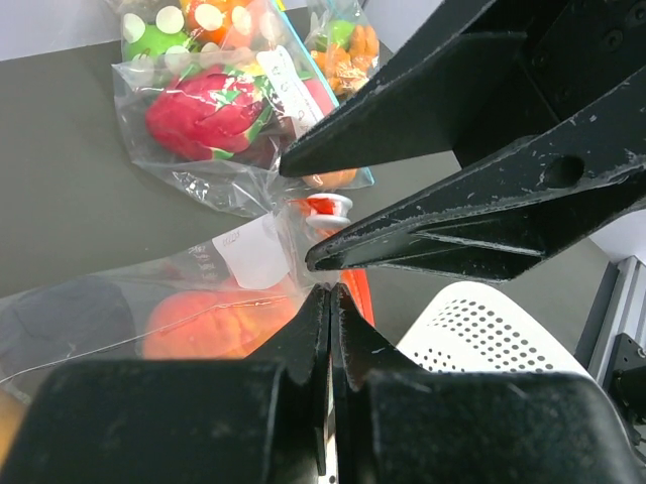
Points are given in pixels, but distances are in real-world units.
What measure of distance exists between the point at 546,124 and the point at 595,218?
0.116ft

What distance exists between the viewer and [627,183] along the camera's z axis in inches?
4.06

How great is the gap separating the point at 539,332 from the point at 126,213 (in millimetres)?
435

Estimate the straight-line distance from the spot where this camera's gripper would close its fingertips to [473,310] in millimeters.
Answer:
312

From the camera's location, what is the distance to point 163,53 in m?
0.407

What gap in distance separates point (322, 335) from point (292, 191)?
0.361m

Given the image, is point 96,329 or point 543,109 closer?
point 543,109

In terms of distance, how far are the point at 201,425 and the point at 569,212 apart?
12.7 centimetres

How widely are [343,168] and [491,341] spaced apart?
0.350m

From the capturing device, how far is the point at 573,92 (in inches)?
4.66

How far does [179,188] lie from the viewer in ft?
1.316

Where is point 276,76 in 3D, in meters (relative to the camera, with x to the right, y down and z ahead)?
(-0.051, -0.164, 0.388)

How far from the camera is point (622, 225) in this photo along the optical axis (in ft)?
2.322

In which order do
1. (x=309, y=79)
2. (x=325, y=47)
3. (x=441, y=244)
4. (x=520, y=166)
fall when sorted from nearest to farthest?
1. (x=520, y=166)
2. (x=441, y=244)
3. (x=309, y=79)
4. (x=325, y=47)

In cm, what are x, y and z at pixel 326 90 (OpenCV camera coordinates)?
(-0.2, -18.1, 46.6)

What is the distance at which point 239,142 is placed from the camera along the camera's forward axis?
0.415 meters

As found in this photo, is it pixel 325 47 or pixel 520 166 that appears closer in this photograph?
pixel 520 166

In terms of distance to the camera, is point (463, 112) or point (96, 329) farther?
point (96, 329)

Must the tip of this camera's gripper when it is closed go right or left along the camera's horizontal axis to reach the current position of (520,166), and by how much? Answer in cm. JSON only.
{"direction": "right", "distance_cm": 4.9}

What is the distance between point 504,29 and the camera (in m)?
0.121

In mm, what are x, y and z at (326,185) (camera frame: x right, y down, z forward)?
(-2, -68, 464)

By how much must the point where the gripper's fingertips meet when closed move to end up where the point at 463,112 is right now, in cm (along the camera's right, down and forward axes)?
(5.1, -6.9, 0.1)

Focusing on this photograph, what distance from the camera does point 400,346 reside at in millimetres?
333

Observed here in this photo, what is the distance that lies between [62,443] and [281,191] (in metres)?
0.413

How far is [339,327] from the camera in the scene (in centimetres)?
10.0

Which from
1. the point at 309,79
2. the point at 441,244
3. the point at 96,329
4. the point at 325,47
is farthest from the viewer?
the point at 325,47

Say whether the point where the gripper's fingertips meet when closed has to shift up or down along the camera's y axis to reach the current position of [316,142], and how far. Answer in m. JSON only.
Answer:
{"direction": "up", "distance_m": 0.055}
